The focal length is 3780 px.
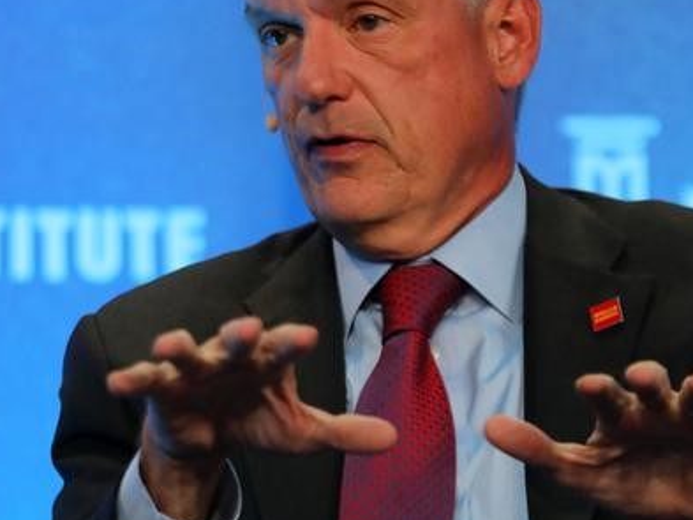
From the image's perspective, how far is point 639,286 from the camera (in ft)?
14.1

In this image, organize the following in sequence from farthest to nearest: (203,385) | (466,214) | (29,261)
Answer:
(29,261), (466,214), (203,385)

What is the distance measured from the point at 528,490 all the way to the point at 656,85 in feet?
9.65

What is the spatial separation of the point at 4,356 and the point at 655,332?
2.64m

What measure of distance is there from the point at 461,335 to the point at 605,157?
2.54 m

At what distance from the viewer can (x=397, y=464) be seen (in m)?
4.04

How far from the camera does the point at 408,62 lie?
14.0 feet

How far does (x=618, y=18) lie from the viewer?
6893mm

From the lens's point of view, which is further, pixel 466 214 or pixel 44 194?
pixel 44 194

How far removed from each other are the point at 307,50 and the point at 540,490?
588 millimetres

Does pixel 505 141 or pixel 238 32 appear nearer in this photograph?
pixel 505 141

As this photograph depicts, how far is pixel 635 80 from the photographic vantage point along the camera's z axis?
6.87 meters

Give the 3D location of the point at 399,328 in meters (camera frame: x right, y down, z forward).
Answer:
(0.06, 0.08, 4.23)

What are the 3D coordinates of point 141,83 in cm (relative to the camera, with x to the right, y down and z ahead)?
(-37, -32, 680)

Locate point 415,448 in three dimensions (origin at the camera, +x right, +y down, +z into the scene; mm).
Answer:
(73, 201, 4036)

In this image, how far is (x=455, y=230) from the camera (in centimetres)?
444

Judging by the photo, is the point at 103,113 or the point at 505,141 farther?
the point at 103,113

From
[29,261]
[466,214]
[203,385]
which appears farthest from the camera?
[29,261]

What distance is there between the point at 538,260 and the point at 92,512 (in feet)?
2.23

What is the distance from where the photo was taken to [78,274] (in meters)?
6.69

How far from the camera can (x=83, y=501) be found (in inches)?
160

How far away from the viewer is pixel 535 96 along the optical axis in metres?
6.81

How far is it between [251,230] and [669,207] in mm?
2184
